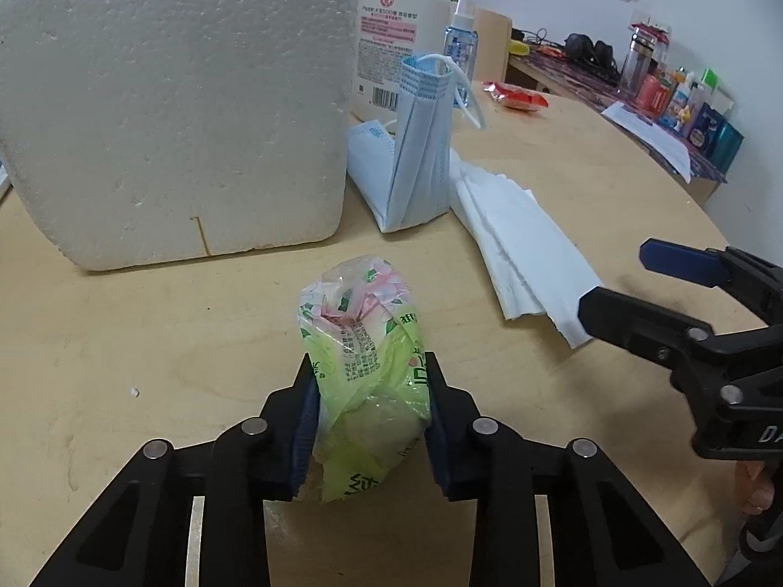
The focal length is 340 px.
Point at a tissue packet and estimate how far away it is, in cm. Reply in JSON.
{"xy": [363, 349], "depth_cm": 10.5}
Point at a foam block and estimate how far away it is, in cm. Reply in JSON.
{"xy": [168, 80], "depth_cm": 8.9}
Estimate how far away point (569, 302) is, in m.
0.133
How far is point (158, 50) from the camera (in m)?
0.079
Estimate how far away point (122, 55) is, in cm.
7.4
